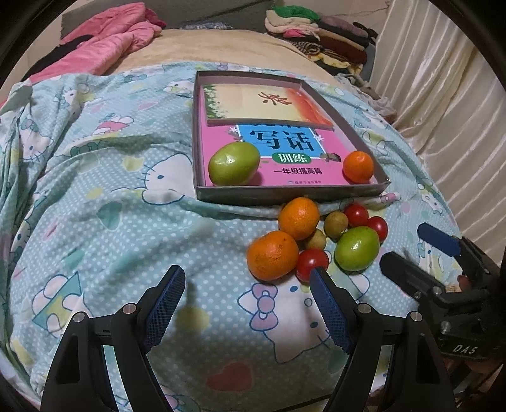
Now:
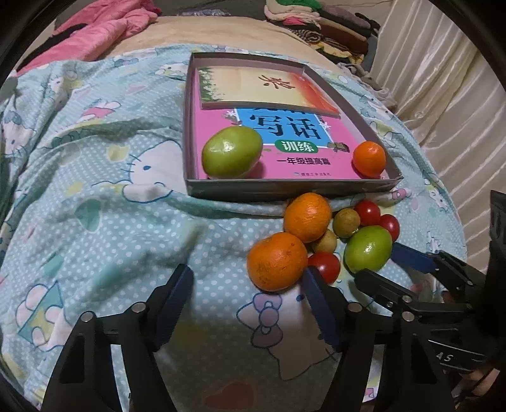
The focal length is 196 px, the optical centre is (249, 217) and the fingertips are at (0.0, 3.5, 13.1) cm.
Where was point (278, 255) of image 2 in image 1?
[272, 248]
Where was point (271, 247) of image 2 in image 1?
[267, 242]
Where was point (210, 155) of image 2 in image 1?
[215, 166]
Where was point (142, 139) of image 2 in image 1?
[155, 152]
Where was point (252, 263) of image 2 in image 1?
[251, 256]
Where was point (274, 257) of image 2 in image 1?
[269, 250]
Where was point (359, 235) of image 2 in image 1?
[347, 234]
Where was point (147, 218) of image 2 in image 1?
[162, 218]
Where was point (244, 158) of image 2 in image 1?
[244, 169]
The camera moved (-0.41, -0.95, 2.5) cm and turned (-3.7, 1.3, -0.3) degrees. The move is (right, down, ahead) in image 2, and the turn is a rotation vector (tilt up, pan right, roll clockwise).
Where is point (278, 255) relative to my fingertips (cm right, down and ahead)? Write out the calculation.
Same point in image 1: (272, 248)
Lens distortion: small
Corrected for the turn = (272, 248) rotated by (3.7, -1.3, 0.3) degrees = (267, 235)
Shift in y = 235 - 255 = -20 px
Pixels from centre = 235 - 217 = 18 px
Depth = (focal length * move down - pixels from centre * move ahead) / shift = (196 * (-0.95) - 18 * 2.5) / (-20) = (-186.2 - 45) / (-20) = -231.2 / (-20) = 11.6 cm
Right of the camera = (x - centre x) * depth / focal length = (278 - 249) * 11.6 / 196 = 1.7 cm
Down from the camera = (y - centre y) * depth / focal length = (255 - 217) * 11.6 / 196 = 2.2 cm
From the fingertips = (right, down, depth) - fingertips = (1.7, 2.2, 11.6) - (0.0, 3.5, 13.1) = (1.7, -1.3, -1.5) cm
Between the fingers? maybe
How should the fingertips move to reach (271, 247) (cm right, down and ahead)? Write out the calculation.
Same point in image 1: (267, 242)
Lens distortion: small
Corrected for the turn = (267, 242) rotated by (3.7, -1.3, 0.3) degrees = (262, 229)
Shift in y = 229 - 247 = -18 px
Pixels from centre = 229 - 217 = 12 px
Depth = (focal length * move down - pixels from centre * move ahead) / shift = (196 * (-0.95) - 12 * 2.5) / (-18) = (-186.2 - 30) / (-18) = -216.2 / (-18) = 12.0 cm
Right of the camera = (x - centre x) * depth / focal length = (271 - 249) * 12.0 / 196 = 1.3 cm
Down from the camera = (y - centre y) * depth / focal length = (247 - 217) * 12.0 / 196 = 1.8 cm
From the fingertips = (right, down, depth) - fingertips = (1.3, 1.8, 12.0) - (0.0, 3.5, 13.1) = (1.3, -1.7, -1.1) cm
Between the fingers? no
